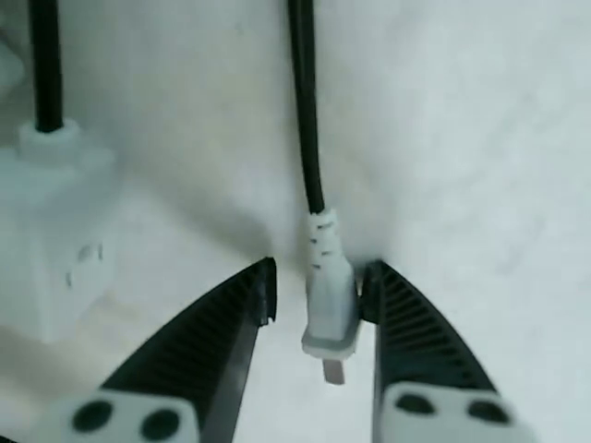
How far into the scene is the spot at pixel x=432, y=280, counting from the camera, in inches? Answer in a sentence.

From the viewpoint of this photo, the spot at pixel x=432, y=280 is 4.6 in away.

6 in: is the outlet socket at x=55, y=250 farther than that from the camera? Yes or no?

no

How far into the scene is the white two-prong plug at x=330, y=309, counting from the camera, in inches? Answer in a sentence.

The range from the camera to the white two-prong plug at x=330, y=309 is 4.5 in.

